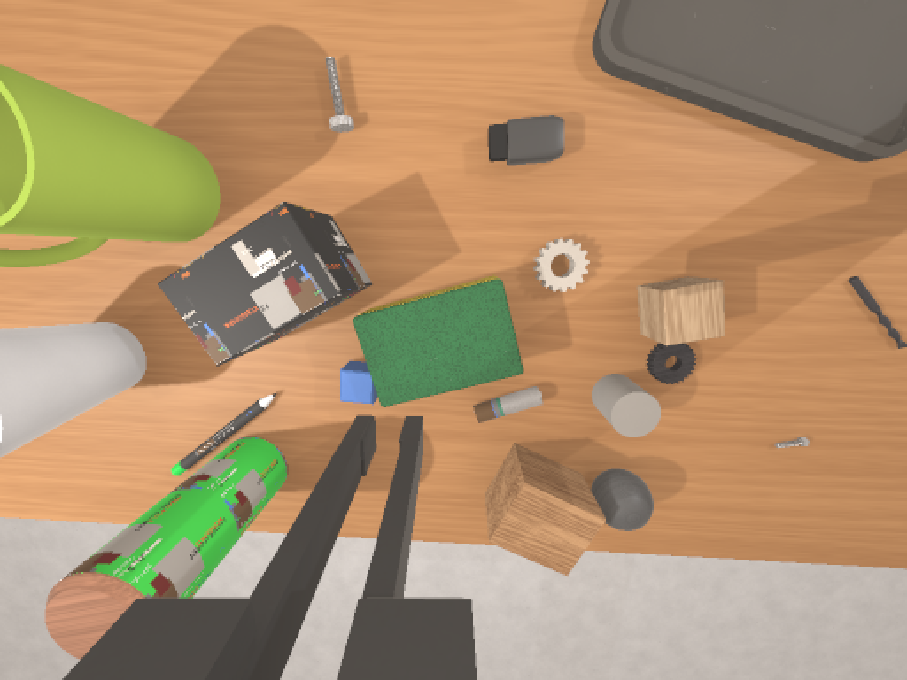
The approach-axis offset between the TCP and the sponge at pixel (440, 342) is 11 cm.
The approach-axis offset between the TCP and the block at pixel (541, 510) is 10 cm.
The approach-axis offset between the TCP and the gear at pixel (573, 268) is 14 cm.
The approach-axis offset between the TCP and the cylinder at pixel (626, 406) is 11 cm.
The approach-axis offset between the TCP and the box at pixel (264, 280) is 9 cm.
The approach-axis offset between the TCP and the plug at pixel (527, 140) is 13 cm.
